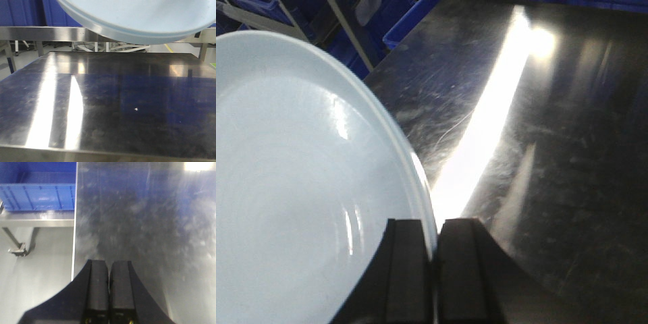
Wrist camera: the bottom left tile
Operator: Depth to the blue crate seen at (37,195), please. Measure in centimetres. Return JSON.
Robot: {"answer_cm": 71.6}
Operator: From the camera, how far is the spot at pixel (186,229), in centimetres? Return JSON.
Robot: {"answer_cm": 30.2}
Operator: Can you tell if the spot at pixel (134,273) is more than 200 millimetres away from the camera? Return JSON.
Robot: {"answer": false}
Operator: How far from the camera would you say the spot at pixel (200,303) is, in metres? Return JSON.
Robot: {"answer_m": 0.228}
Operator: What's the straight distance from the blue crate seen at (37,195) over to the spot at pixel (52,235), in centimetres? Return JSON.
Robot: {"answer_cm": 35.5}
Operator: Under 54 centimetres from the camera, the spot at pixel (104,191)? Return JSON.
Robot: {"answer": true}
